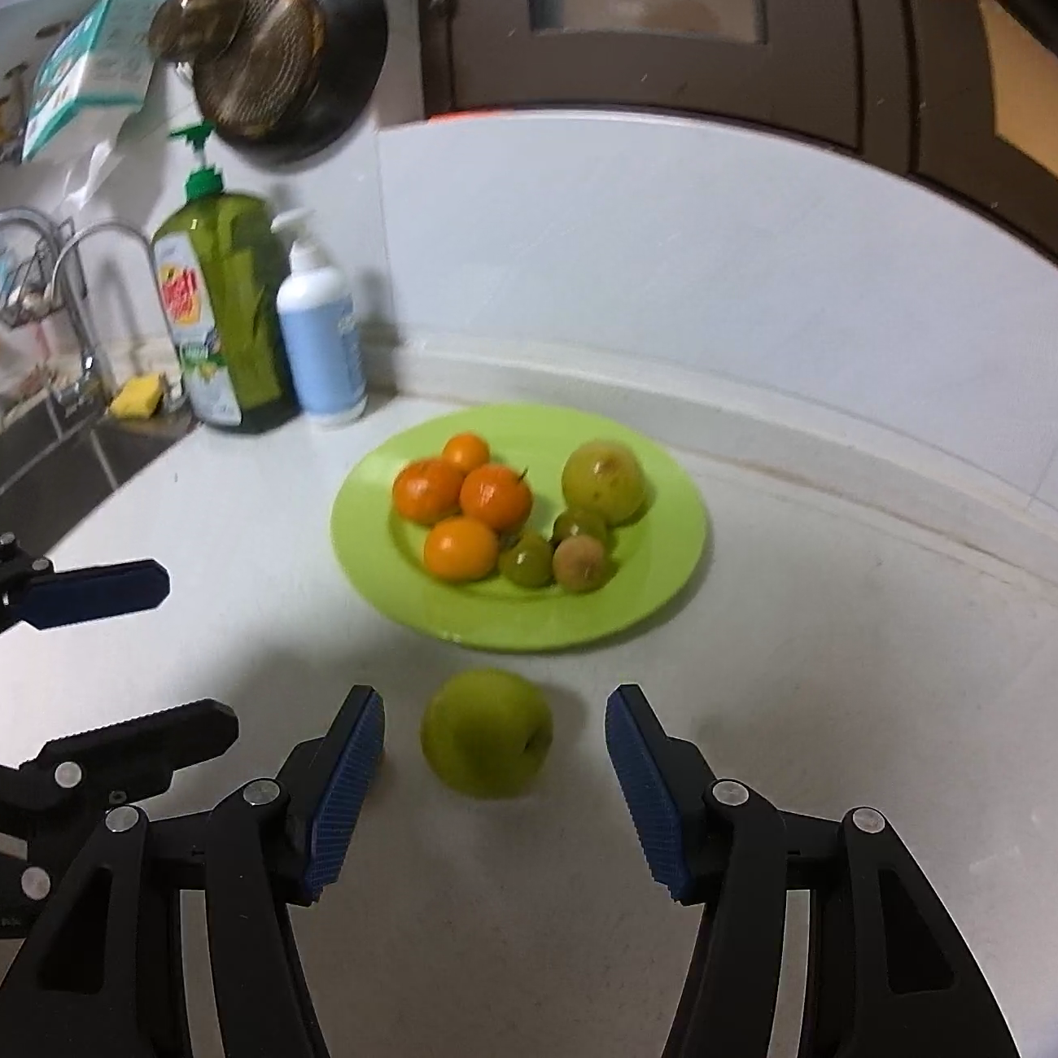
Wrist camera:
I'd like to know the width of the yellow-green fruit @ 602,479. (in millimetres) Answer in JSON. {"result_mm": 48}
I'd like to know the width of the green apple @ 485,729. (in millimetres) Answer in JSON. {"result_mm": 46}
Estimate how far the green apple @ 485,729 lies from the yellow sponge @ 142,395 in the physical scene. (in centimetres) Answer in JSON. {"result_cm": 62.8}
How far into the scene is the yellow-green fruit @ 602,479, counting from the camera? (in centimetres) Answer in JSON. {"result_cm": 26.2}
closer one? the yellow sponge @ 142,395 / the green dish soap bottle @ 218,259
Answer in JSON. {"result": "green dish soap bottle"}
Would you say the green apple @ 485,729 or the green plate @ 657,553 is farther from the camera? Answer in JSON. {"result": "green plate"}
